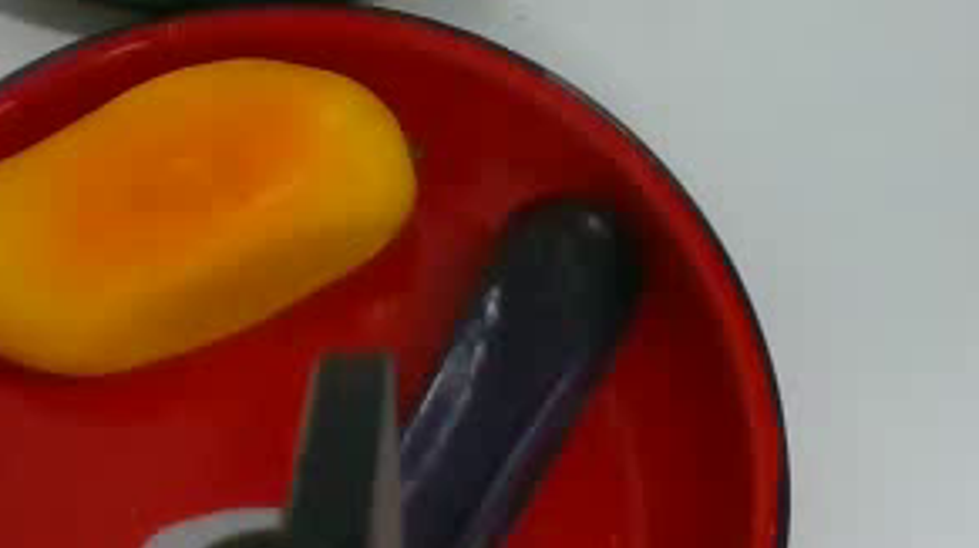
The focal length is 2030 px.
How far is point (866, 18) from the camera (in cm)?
55.4
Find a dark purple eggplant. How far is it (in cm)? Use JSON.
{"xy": [550, 310], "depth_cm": 48.0}
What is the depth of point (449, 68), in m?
0.511
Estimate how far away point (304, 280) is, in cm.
49.7
